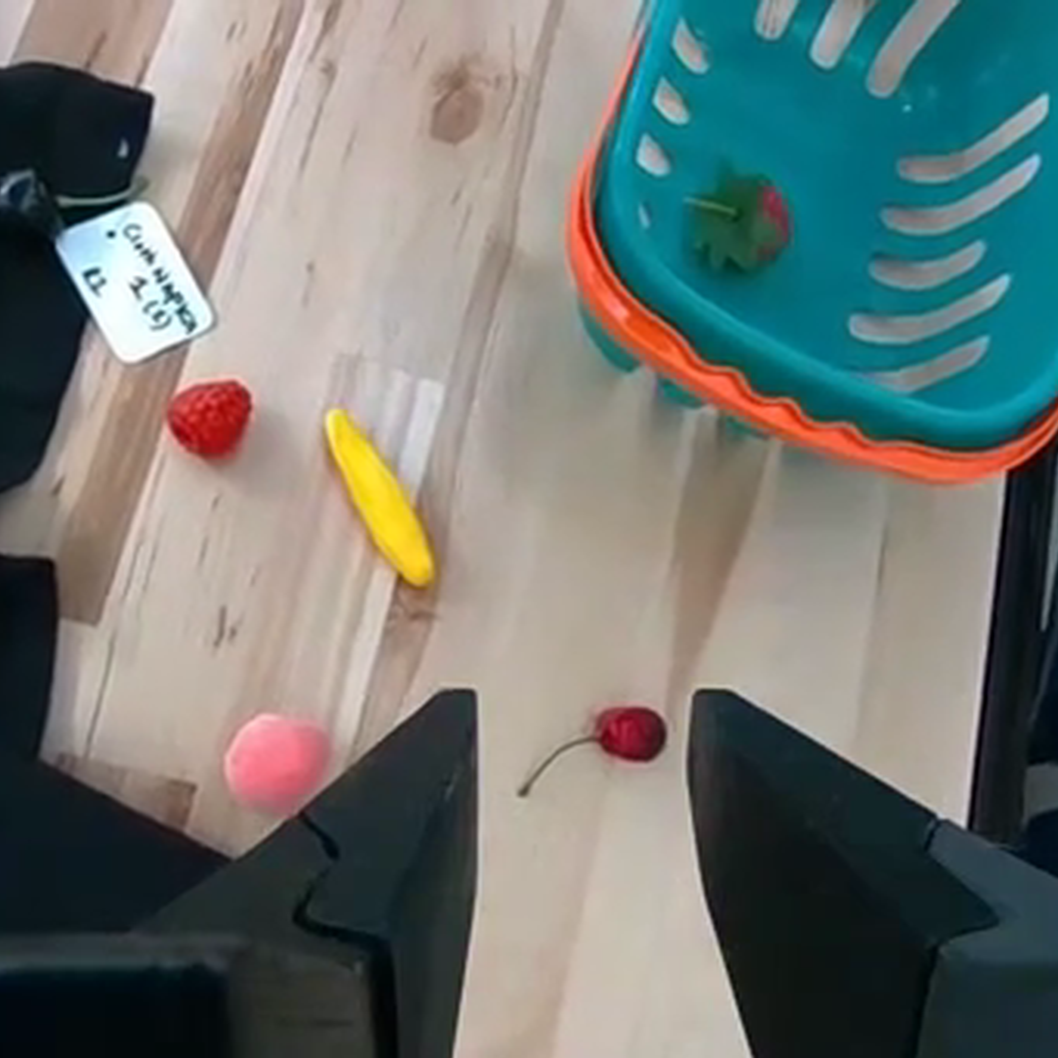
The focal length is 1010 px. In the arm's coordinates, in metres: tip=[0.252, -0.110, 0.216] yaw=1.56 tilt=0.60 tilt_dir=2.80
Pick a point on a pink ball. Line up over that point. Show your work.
Pink ball: pixel (277, 755)
Going straight down, the gripper lands at: (389, 776)
Gap right in the image ≈ -0.037 m
Gap up in the image ≈ 0.007 m
Image right, in the arm's axes = (cos(yaw), sin(yaw)) = (cos(1.56), sin(1.56)) = (0.011, 1.000)
Image up, in the arm's axes = (-sin(yaw), cos(yaw)) = (-1.000, 0.011)
Move = gap right × image right + gap up × image up = -0.037 × (0.011, 1.000) + 0.007 × (-1.000, 0.011) = (-0.007, -0.037) m
Target = tip + move = (0.252, -0.110) + (-0.007, -0.037) = (0.245, -0.147) m
Distance to move = √((-0.007)² + (-0.037)²) = 0.038 m
Lined up before moving (within 0.02 m)? 0.038 ≥ 0.02, so no
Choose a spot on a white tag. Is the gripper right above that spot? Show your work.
White tag: pixel (125, 265)
Going straight down, the gripper lands at: (389, 776)
Gap right in the image ≈ -0.095 m
Gap up in the image ≈ 0.170 m
Image right, in the arm's axes = (cos(yaw), sin(yaw)) = (cos(1.56), sin(1.56)) = (0.011, 1.000)
Image up, in the arm's axes = (-sin(yaw), cos(yaw)) = (-1.000, 0.011)
Move = gap right × image right + gap up × image up = -0.095 × (0.011, 1.000) + 0.170 × (-1.000, 0.011) = (-0.171, -0.093) m
Target = tip + move = (0.252, -0.110) + (-0.171, -0.093) = (0.081, -0.203) m
Distance to move = √((-0.171)² + (-0.093)²) = 0.195 m
Lined up (within 0.02 m)? 0.195 ≥ 0.02, so no
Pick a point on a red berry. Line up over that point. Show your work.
Red berry: pixel (209, 407)
Going straight down, the gripper lands at: (389, 776)
Gap right in the image ≈ -0.063 m
Gap up in the image ≈ 0.116 m
Image right, in the arm's axes = (cos(yaw), sin(yaw)) = (cos(1.56), sin(1.56)) = (0.011, 1.000)
Image up, in the arm's axes = (-sin(yaw), cos(yaw)) = (-1.000, 0.011)
Move = gap right × image right + gap up × image up = -0.063 × (0.011, 1.000) + 0.116 × (-1.000, 0.011) = (-0.117, -0.062) m
Target = tip + move = (0.252, -0.110) + (-0.117, -0.062) = (0.135, -0.172) m
Distance to move = √((-0.117)² + (-0.062)²) = 0.132 m
Lined up before moving (within 0.02 m)? 0.132 ≥ 0.02, so no
